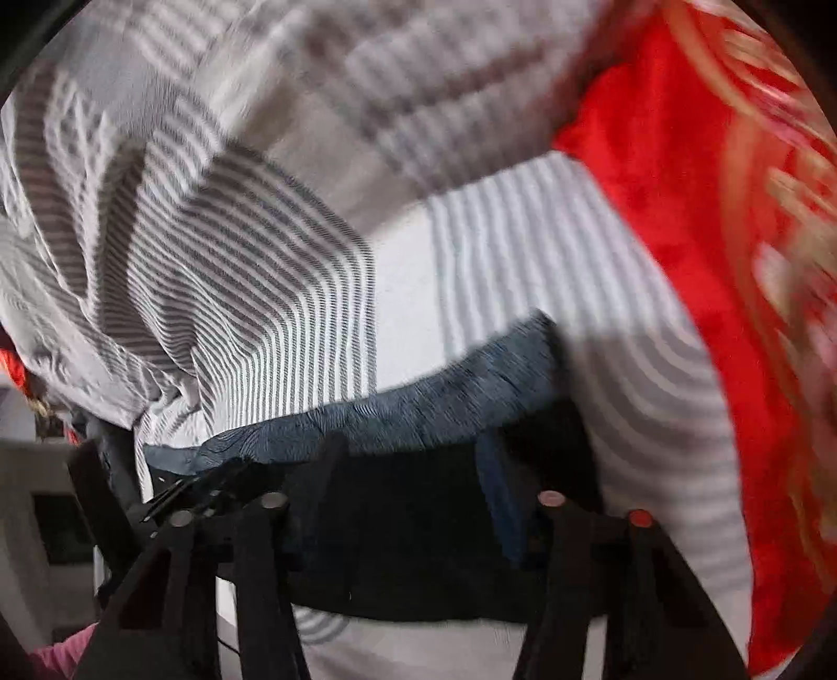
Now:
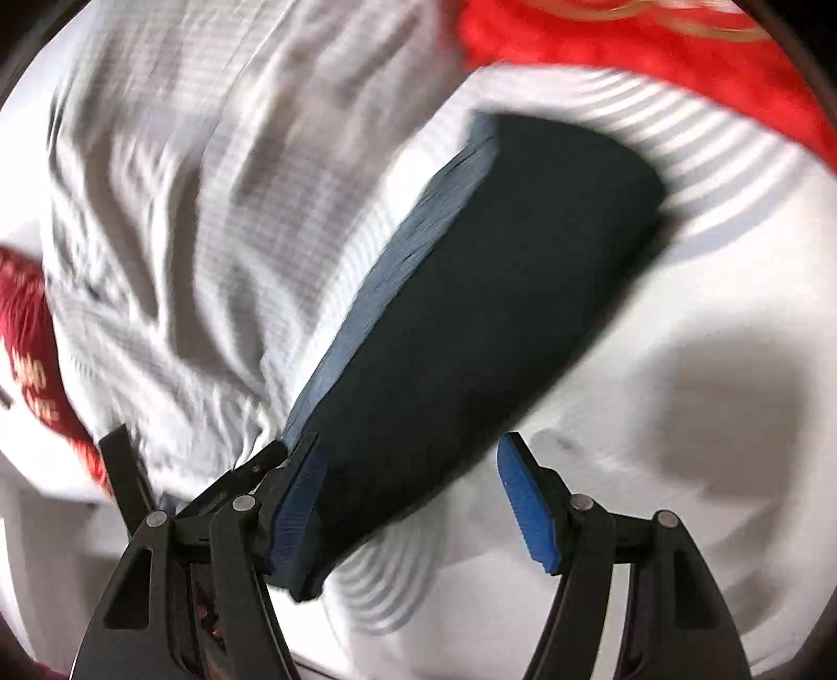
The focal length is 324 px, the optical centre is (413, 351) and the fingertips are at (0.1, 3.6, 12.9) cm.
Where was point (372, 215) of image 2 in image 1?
[351, 265]
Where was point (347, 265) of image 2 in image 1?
[305, 305]
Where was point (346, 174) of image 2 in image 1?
[335, 216]
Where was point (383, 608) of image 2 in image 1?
[307, 626]
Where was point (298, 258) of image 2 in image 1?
[251, 285]
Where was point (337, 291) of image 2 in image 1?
[288, 325]
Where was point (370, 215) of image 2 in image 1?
[348, 264]
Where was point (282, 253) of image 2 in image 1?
[233, 276]
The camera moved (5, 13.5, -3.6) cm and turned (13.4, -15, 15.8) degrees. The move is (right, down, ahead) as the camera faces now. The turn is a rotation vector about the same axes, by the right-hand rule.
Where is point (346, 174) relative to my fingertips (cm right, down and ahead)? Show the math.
Match in image 1: (335, 216)
Lens distortion: too large to triangulate
Estimated depth ≈ 27.1 cm
Right of the camera ≈ -6.5 cm
Down from the camera ≈ -16.9 cm
Offset = (right, down, depth) − fingertips = (-6.5, -16.9, 27.1) − (0.1, 3.6, 12.9) = (-6.6, -20.5, 14.2) cm
Would closing now pinch that exact spot? no
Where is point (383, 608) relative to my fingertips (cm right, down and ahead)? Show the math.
Match in image 1: (307, 626)
Lens distortion: too large to triangulate
Estimated depth ≈ 19.9 cm
Right of the camera ≈ -2.5 cm
Down from the camera ≈ 20.7 cm
Offset = (right, down, depth) − fingertips = (-2.5, 20.7, 19.9) − (0.1, 3.6, 12.9) = (-2.6, 17.1, 7.0) cm
Would closing now pinch that exact spot? no
